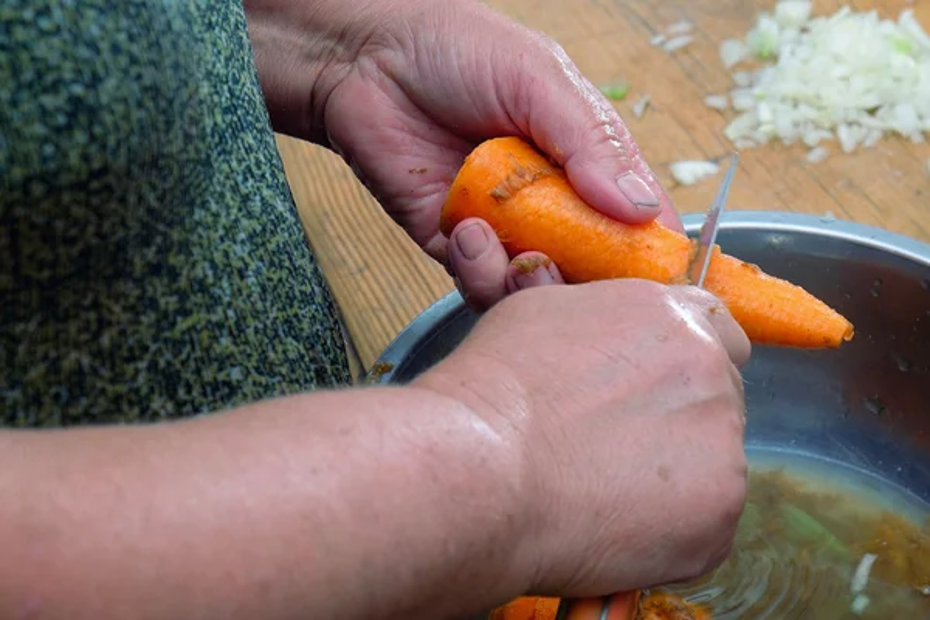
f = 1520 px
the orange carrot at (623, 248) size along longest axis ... 14.4 centimetres.
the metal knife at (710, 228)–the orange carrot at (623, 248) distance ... 3.0 centimetres.
